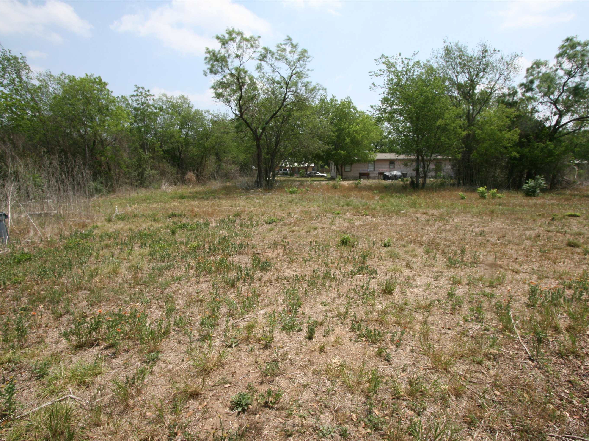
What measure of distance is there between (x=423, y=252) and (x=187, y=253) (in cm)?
516

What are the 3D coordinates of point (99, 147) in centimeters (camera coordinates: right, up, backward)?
(-1287, 485, -2062)

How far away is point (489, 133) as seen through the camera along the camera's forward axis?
2011 cm

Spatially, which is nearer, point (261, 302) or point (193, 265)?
point (261, 302)

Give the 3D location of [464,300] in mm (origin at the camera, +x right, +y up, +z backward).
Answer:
(2476, -1165, -4352)

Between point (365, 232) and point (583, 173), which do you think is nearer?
point (365, 232)

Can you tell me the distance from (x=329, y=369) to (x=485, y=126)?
75.0ft

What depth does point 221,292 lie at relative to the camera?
478 centimetres

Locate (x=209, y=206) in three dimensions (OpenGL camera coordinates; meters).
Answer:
(-3.87, 0.64, -14.08)

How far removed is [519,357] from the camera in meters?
3.06

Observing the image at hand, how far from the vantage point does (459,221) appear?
10128 millimetres

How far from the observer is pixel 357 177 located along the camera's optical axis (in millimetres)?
44704

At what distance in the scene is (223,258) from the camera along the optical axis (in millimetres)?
6173

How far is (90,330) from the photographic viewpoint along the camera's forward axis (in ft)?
11.7

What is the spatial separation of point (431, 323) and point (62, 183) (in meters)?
14.3

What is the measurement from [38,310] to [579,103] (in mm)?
26883

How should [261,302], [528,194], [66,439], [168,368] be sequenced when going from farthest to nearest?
[528,194]
[261,302]
[168,368]
[66,439]

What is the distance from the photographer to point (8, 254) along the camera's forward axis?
654 centimetres

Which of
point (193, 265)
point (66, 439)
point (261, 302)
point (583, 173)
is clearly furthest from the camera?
point (583, 173)

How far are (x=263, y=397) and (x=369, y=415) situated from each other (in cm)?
90

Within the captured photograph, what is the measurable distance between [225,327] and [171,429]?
1432mm

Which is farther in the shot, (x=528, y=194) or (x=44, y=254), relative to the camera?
(x=528, y=194)

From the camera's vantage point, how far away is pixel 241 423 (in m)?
2.40
